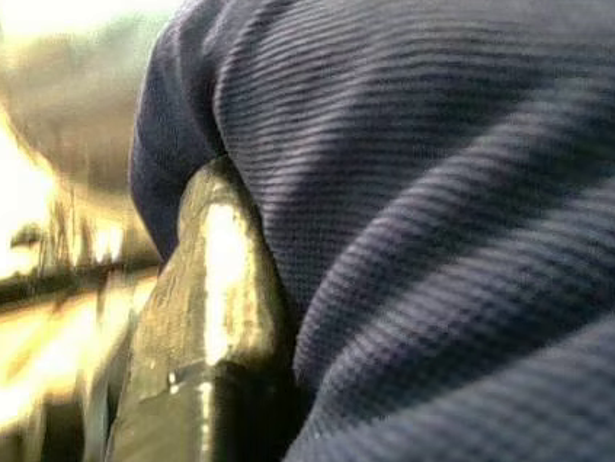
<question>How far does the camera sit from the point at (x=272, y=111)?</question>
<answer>About 0.066 metres</answer>
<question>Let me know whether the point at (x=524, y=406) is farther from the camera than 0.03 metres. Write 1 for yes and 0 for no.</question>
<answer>1</answer>
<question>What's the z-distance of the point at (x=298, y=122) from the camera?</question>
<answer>About 0.062 metres</answer>
